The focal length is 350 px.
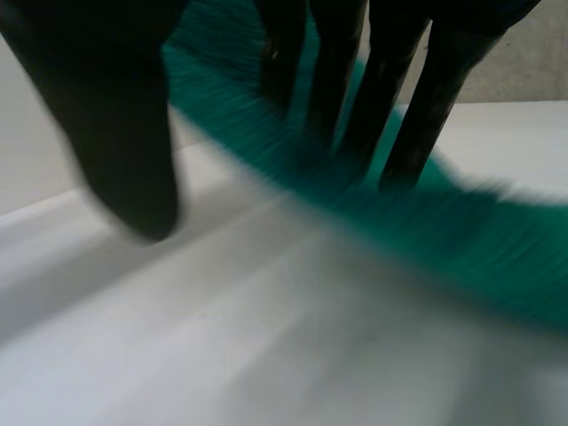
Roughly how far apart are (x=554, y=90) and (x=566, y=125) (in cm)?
11.8

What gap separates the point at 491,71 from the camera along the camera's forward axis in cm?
56.8

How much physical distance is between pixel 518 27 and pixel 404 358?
55.9cm

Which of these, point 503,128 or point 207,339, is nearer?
point 207,339

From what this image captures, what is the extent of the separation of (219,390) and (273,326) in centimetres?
5.6

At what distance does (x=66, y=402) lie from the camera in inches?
8.59

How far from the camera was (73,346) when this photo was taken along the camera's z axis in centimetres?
26.0

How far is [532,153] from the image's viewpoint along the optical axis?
0.40 metres

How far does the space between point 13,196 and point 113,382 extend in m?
0.41

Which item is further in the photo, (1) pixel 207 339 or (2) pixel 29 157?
(2) pixel 29 157

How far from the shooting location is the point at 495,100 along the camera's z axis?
580 mm

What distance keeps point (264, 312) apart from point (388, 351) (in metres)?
0.09

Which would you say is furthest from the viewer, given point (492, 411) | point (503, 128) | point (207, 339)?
point (503, 128)

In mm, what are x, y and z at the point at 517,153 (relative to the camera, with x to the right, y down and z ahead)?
(279, -67, 407)

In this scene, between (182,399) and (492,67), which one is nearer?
(182,399)

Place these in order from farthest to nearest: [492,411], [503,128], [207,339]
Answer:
1. [503,128]
2. [207,339]
3. [492,411]

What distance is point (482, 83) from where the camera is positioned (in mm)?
585

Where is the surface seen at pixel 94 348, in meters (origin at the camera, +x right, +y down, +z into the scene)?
(-0.138, 0.102, 0.256)

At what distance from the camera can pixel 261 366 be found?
21.9 cm

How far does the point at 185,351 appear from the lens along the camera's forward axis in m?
0.24

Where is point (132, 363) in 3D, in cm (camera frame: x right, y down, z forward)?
(-10.1, 10.5, 23.7)

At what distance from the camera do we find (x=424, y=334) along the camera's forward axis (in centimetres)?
21.8

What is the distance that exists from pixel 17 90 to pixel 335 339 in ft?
1.75
